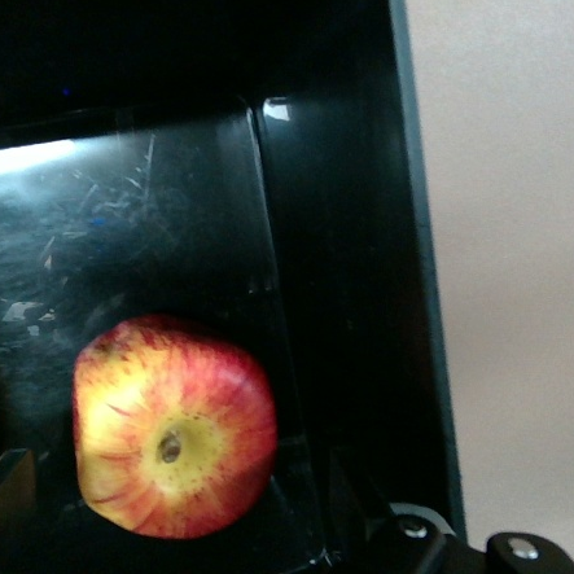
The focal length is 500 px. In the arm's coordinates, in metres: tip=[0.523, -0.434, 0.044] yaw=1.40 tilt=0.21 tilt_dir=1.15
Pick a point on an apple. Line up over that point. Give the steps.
Apple: at (174, 402)
Spot straight below the gripper: (185, 458)
Gap right in the picture: about -0.004 m
Gap up in the picture: about 0.023 m
Picture right, in the arm's axes = (cos(yaw), sin(yaw)) = (cos(1.40), sin(1.40)) = (0.170, 0.985)
Picture up, in the arm's axes = (-sin(yaw), cos(yaw)) = (-0.985, 0.170)
Move = gap right * picture right + gap up * picture up = -0.004 * (0.170, 0.985) + 0.023 * (-0.985, 0.170) = (-0.023, 0.000) m
New position = tip + move = (0.523, -0.434) + (-0.023, 0.000) = (0.500, -0.434) m
Distance to move = sqrt((-0.023)^2 + 0.000^2) = 0.023 m
Already lined up (within 0.02 m)? 0.023 >= 0.02, so no
